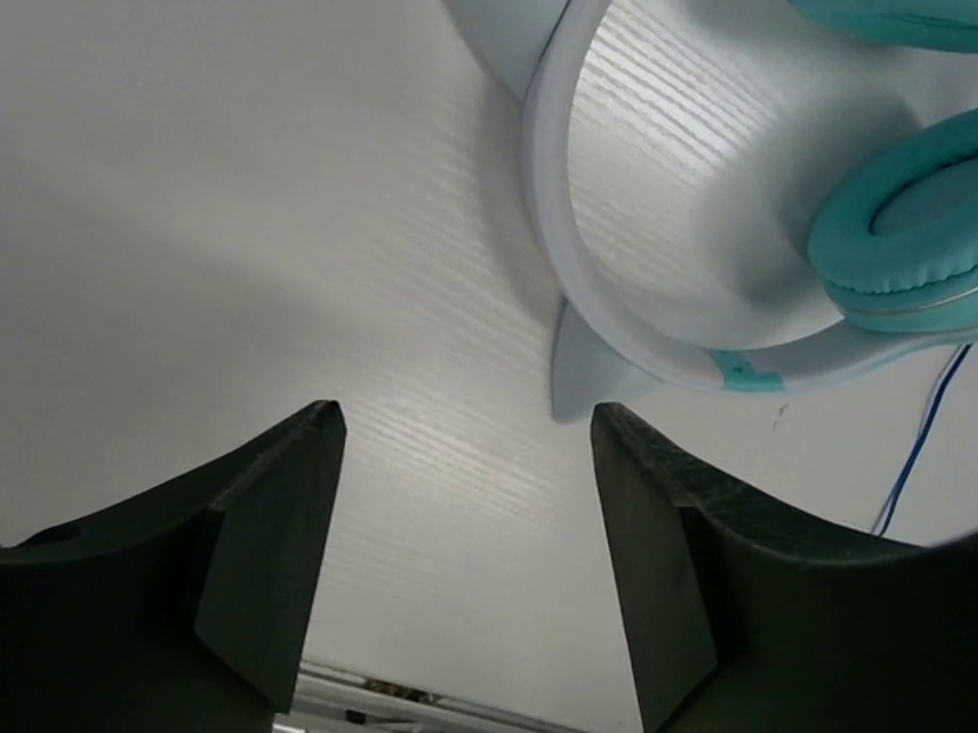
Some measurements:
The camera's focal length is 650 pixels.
1. Which side of the frame, right or left, is free of the teal headphones at (x=912, y=249)?
Left
2. From the wrist camera's view, if the gripper slides left, is it moving away from or toward the teal headphones at (x=912, y=249)?
Away from
